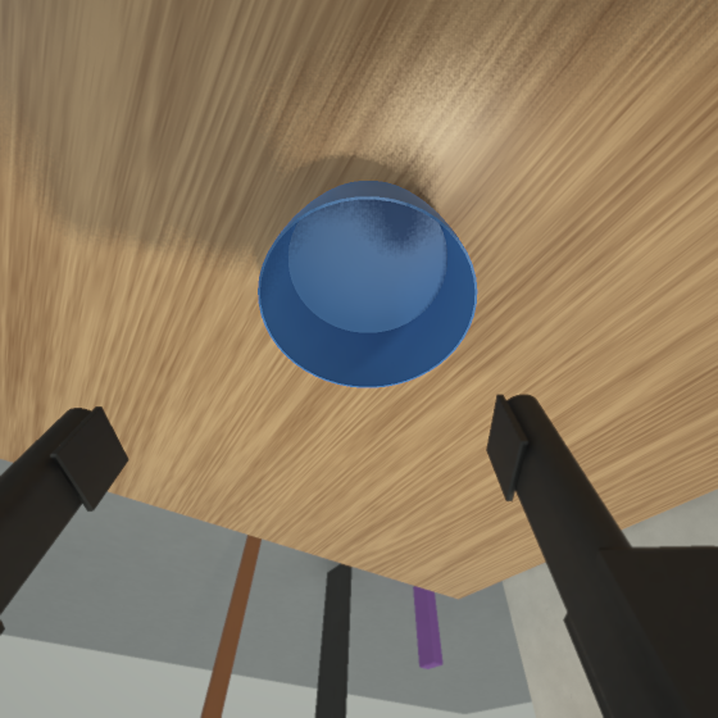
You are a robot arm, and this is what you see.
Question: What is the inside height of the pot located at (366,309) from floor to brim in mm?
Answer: 44

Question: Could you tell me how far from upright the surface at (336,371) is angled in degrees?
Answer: 4

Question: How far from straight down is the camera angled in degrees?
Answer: 39

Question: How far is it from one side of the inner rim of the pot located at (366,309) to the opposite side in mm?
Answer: 99

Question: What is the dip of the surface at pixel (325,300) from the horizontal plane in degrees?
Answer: 0

